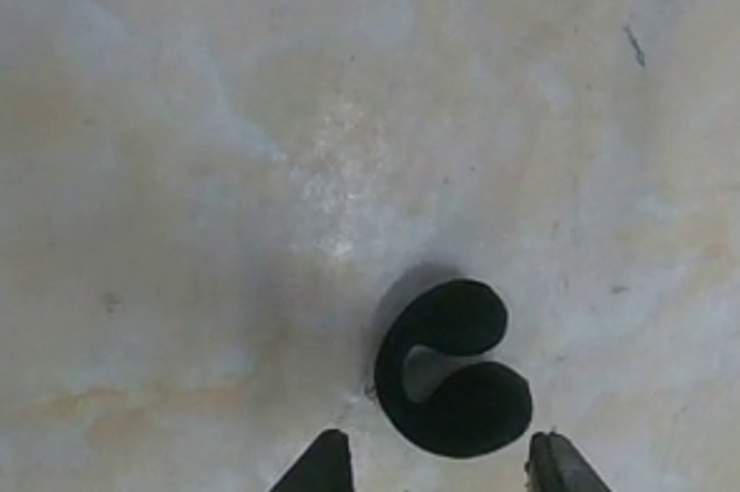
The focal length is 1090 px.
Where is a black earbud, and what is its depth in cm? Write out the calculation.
Pixel: (472, 415)
Edges: (424, 294), (471, 455)
Span in pixels = √((471 − 424)² + (455 − 294)²) = 168 px
Real span ≈ 2.6 cm
Distance from the camera = focal length × real span / span in pixels = 1090 × 2.6 / 168 = 16.9 cm
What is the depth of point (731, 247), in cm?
19.1
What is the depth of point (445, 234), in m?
0.167
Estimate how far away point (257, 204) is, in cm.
15.3
